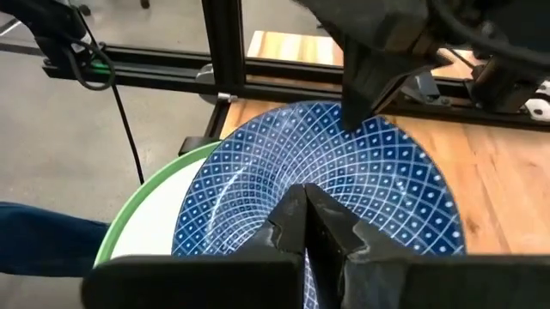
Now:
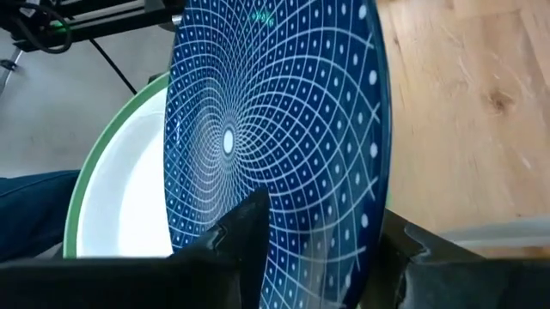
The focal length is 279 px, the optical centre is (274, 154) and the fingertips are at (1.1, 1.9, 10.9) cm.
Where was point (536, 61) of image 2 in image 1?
[491, 203]
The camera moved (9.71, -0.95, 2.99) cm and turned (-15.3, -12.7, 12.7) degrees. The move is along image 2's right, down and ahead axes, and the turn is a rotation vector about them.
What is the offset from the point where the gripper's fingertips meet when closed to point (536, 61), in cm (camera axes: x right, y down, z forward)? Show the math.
Match in image 1: (491, 203)
Lens distortion: small
Without the rotation = (491, 203) rotated by (15.3, 12.7, -12.7) degrees = (616, 61)
Parallax in x = 616 − 536 = 80 px
Pixels from centre = 616 − 274 = 342 px
Depth = (focal length × move right − pixels from centre × move ahead) ÷ parallax = (279 × 9.71 − 342 × 2.99) ÷ 80 = (2709.09 − 1022.58) ÷ 80 = 1686.51 ÷ 80 = 21.1 cm
Right of the camera ≈ 20.1 cm
Down from the camera ≈ -7.2 cm
Offset = (right, down, depth) − fingertips = (20.1, -7.2, 21.1) − (1.1, 1.9, 10.9) = (19.0, -9.1, 10.2) cm
If I closed now, would that point be between the fingertips? no
